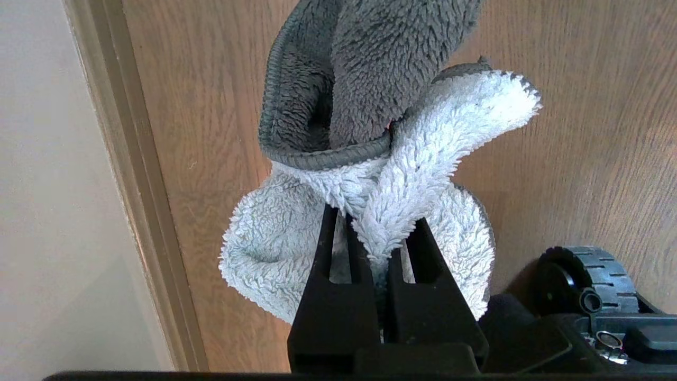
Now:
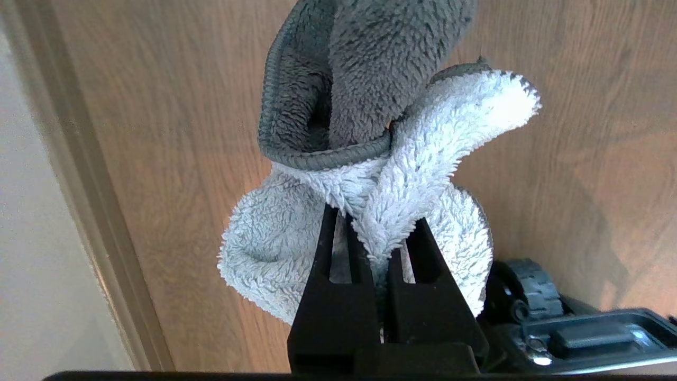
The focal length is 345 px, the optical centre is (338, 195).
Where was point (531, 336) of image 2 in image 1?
[601, 331]
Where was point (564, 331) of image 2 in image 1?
[645, 329]
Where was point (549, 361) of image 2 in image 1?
[624, 360]
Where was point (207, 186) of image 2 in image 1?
[245, 132]
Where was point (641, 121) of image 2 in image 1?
out of view
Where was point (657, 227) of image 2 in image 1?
out of view
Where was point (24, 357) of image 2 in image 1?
[49, 279]
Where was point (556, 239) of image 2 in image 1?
[631, 231]
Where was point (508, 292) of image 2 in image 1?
[570, 281]
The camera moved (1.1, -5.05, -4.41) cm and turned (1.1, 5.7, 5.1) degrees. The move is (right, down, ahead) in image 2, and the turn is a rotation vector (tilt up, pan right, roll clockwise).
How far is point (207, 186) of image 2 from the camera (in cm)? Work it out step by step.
Match in image 1: (245, 132)
Lens distortion: small
Corrected for the turn = (245, 132) rotated by (-1.1, -5.7, -5.1) degrees = (202, 147)
Disparity in y = 147 - 186 = -39 px
Pixels from centre = 147 - 195 = -48 px
Depth = (focal length · move down - pixels from centre · move ahead) / disparity = (345 · (-5.05) - (-48) · (-4.41)) / (-39) = (-1742.25 - 211.68) / (-39) = -1953.93 / (-39) = 50.1 cm
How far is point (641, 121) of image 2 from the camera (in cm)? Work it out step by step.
Match in image 1: out of view, so can't triangulate
Depth ≈ 52.9 cm
